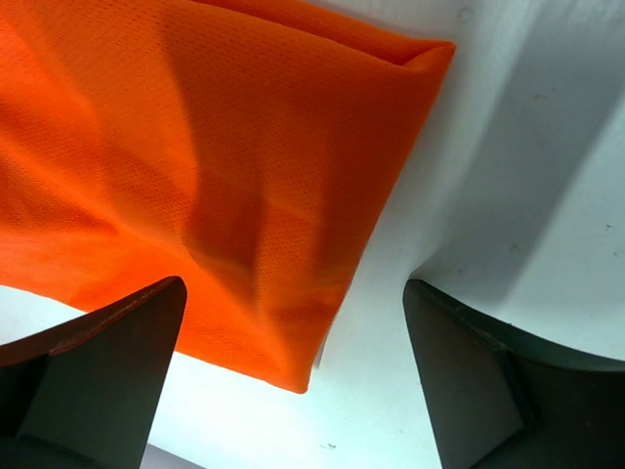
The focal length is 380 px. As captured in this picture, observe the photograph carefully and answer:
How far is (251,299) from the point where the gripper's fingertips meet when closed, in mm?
18

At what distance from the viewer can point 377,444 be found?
269 millimetres

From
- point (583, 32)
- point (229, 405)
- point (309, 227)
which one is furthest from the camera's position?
point (229, 405)

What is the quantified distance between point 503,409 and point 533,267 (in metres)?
0.066

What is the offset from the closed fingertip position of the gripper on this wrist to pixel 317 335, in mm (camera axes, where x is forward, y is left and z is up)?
(14, -9, -24)

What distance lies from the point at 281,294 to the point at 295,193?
0.045 metres

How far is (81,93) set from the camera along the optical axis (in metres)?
0.118

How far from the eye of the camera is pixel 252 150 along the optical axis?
0.107 metres

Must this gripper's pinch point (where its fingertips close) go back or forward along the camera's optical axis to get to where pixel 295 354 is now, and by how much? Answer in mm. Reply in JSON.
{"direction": "forward", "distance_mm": 20}

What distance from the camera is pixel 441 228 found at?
0.128 meters

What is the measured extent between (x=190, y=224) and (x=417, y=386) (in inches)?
5.68

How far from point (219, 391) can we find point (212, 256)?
0.204 metres

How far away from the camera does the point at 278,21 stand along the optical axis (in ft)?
0.316

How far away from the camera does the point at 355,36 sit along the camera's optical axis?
0.093 metres

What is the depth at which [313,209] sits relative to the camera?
112 millimetres

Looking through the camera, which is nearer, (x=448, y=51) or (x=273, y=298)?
(x=448, y=51)

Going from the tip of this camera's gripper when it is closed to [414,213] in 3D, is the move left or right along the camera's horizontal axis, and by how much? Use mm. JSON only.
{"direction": "right", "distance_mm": 41}

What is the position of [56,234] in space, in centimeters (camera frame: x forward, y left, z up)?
(16.8, 11.2, 0.3)

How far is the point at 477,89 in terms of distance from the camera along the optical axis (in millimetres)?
96

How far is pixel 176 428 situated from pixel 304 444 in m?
0.188

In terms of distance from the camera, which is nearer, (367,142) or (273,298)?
(367,142)

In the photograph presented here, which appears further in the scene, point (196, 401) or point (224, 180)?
point (196, 401)

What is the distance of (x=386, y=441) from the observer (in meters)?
0.260

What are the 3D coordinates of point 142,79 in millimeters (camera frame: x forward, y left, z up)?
(105, 46, 45)

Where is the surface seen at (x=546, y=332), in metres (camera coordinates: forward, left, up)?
(0.143, -0.090, -0.035)

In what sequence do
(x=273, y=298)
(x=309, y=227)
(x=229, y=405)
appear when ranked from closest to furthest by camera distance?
(x=309, y=227) → (x=273, y=298) → (x=229, y=405)

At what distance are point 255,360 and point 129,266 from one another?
2.97 inches
